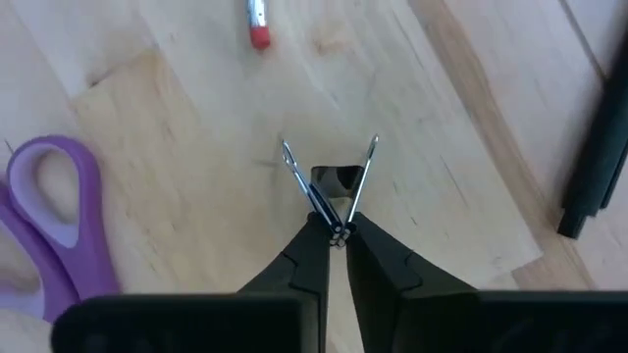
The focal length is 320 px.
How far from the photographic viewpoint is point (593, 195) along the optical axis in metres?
0.108

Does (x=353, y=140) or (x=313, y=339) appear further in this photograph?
(x=353, y=140)

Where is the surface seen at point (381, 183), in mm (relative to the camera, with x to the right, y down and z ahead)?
(25, 3, 115)

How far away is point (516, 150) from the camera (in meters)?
0.113

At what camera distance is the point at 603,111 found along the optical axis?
0.353 feet

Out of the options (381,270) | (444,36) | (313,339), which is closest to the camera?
(313,339)

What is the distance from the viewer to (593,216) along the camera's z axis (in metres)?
0.109

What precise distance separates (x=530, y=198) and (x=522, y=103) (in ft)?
0.112

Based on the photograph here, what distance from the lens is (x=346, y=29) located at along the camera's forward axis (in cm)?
11.1

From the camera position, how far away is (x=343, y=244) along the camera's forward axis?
4.58 inches

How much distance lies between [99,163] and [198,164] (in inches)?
1.65

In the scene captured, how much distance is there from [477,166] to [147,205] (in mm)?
125

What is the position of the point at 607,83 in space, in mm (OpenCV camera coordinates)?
(101, -31, 108)

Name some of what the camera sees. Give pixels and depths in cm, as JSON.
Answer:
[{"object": "binder clip", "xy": [332, 191], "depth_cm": 11.7}]

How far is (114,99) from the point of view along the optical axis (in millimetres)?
123

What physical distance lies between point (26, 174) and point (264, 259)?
0.327 feet

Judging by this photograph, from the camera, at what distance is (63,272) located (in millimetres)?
124

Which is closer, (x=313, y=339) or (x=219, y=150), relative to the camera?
(x=313, y=339)
